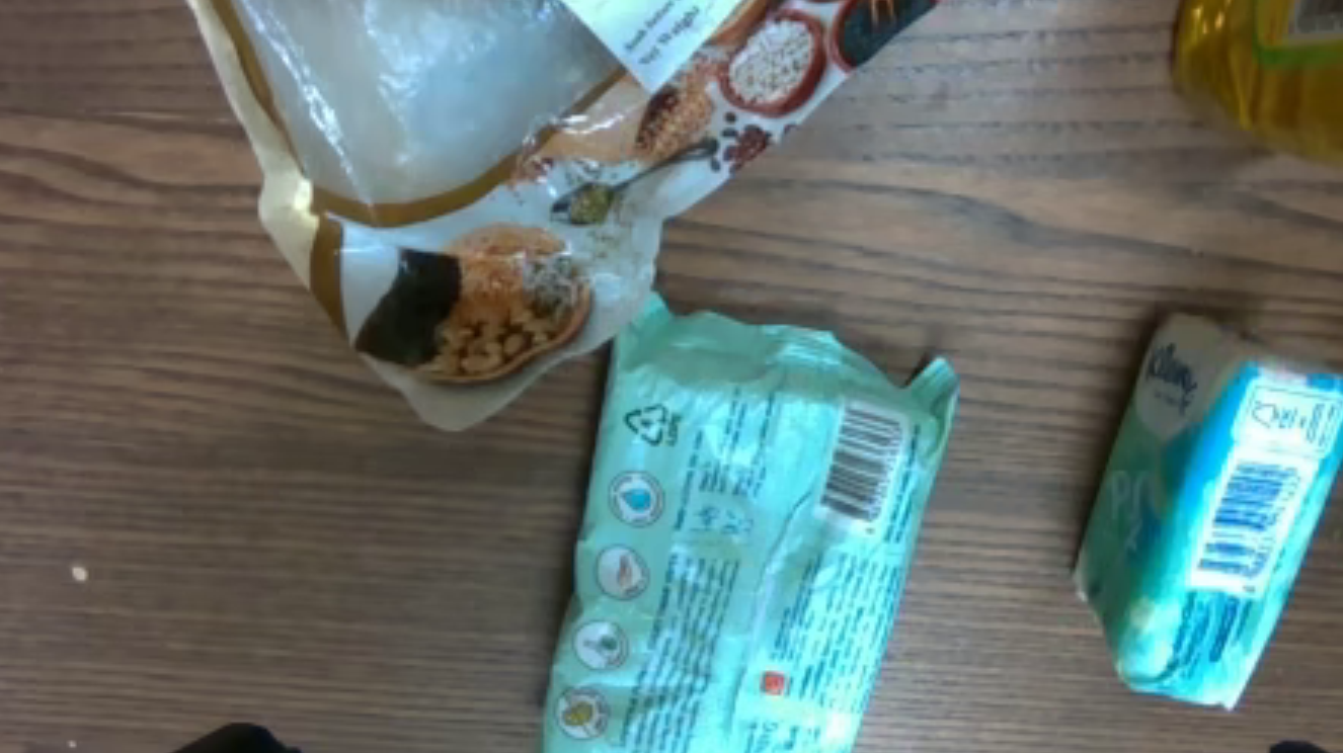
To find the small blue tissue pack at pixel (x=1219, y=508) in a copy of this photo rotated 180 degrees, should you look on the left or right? left
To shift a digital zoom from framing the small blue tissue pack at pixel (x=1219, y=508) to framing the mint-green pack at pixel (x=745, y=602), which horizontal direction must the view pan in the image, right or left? left
